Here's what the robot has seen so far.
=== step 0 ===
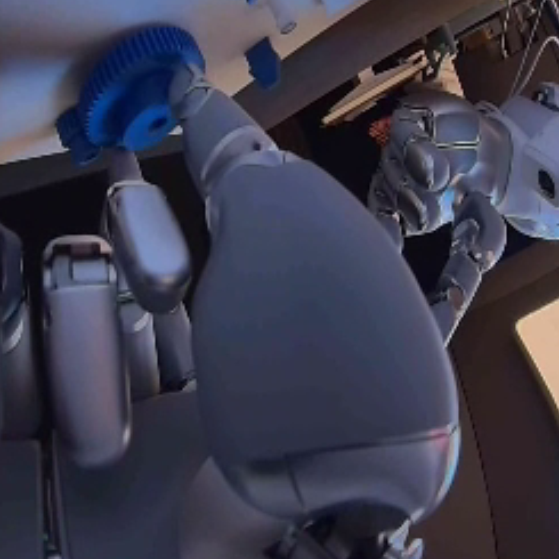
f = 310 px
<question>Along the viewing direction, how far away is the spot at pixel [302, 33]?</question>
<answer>18.9 centimeters.</answer>
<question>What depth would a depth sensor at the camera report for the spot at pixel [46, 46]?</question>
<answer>6.6 centimeters.</answer>
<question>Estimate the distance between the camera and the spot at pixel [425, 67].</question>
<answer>130.0 centimeters.</answer>
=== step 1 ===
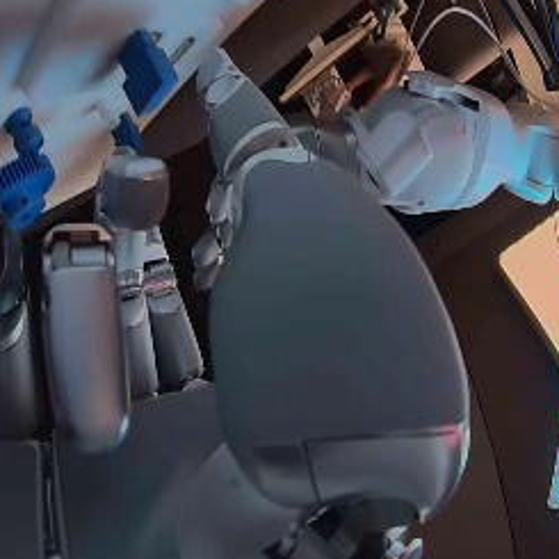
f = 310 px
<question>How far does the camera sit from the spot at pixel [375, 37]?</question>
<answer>127.3 centimeters.</answer>
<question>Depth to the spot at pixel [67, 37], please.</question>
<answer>7.3 centimeters.</answer>
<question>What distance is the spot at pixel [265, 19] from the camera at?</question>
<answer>23.4 centimeters.</answer>
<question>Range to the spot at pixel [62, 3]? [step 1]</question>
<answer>6.3 centimeters.</answer>
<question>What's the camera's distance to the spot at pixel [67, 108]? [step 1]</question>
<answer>12.0 centimeters.</answer>
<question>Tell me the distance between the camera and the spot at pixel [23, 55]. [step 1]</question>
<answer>6.8 centimeters.</answer>
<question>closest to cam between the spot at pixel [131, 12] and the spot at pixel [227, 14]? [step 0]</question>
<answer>The spot at pixel [131, 12].</answer>
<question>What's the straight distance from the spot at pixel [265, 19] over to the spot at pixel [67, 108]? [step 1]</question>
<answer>19.2 centimeters.</answer>
